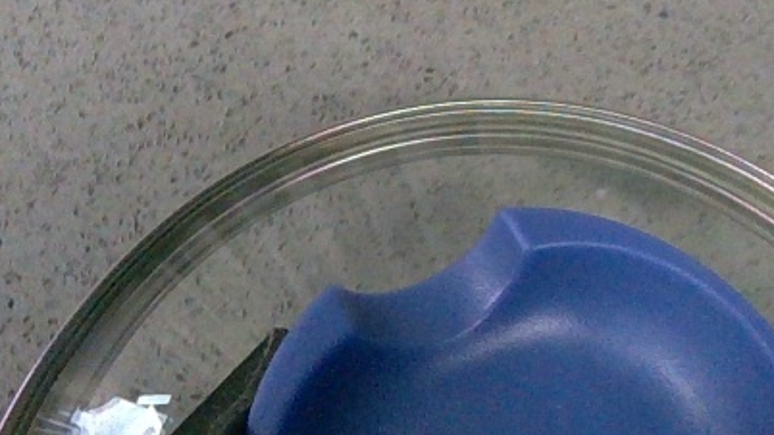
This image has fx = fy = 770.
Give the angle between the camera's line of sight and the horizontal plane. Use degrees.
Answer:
55 degrees.
